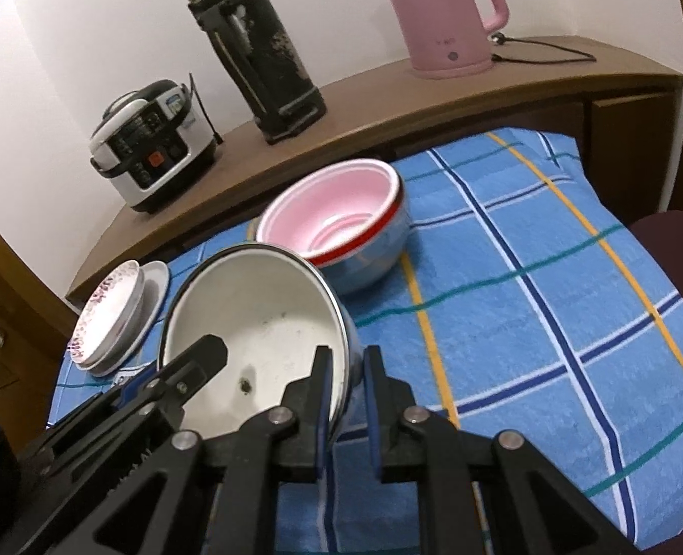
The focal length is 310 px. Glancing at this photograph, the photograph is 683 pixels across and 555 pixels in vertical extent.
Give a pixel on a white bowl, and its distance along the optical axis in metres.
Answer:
(252,331), 0.164 metres

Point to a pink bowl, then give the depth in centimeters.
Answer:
(338, 220), 27.5 centimeters

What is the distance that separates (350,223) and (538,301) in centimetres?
17.0

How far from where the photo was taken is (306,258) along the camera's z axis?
188 mm

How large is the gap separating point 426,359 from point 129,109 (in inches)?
20.56

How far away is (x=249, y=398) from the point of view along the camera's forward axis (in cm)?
15.6

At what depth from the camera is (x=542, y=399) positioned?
0.135m

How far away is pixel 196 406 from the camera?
0.464 feet

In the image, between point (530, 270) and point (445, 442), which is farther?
point (530, 270)

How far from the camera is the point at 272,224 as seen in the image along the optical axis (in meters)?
0.249

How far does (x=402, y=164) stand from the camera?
340mm

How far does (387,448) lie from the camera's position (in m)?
0.069

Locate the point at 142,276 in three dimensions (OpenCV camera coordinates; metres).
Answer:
(-0.260, -0.001, 0.344)

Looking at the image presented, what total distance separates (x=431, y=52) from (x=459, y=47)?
0.150 feet

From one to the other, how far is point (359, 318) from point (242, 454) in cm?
16.8

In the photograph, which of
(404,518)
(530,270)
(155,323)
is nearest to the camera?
(404,518)

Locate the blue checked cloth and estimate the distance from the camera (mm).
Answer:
(530, 296), 180 mm

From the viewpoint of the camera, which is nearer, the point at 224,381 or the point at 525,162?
the point at 224,381

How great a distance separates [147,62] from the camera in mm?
508

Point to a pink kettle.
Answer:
(444, 13)

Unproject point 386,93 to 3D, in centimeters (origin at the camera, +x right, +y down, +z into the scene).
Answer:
(6.9, -28.9, 41.9)
